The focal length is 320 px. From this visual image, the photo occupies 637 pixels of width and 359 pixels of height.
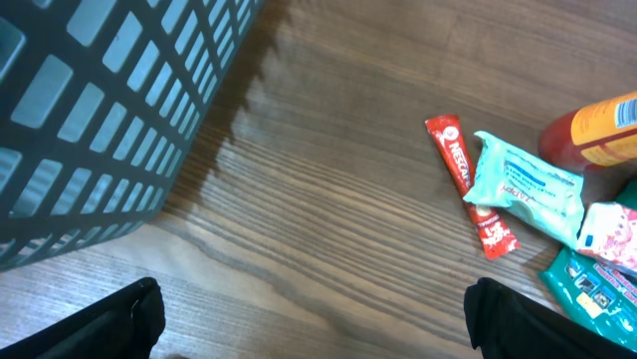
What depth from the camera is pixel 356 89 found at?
350 millimetres

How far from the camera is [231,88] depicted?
34.3 centimetres

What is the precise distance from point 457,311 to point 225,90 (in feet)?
1.082

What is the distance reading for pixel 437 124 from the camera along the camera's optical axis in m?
0.340

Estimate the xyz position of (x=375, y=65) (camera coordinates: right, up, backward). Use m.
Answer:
(0.062, 0.127, -0.356)

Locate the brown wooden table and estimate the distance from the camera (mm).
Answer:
(328, 229), 327 mm

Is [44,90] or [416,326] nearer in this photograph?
[44,90]

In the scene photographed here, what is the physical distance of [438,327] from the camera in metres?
0.319

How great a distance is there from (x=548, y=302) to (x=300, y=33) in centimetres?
38.7

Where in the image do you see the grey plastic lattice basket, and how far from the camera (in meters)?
(90, 110), 0.152 meters

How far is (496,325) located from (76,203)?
0.202 metres

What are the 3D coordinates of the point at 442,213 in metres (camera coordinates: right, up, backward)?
(0.127, -0.035, -0.335)

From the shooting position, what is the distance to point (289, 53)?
1.158ft

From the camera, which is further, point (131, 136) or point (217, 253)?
point (217, 253)

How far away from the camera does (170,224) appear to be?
32.0 cm

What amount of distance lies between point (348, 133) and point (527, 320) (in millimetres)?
283

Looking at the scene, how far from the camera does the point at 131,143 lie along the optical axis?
202 millimetres

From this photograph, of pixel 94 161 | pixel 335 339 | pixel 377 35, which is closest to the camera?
pixel 94 161

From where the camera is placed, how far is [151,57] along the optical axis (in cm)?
18.1
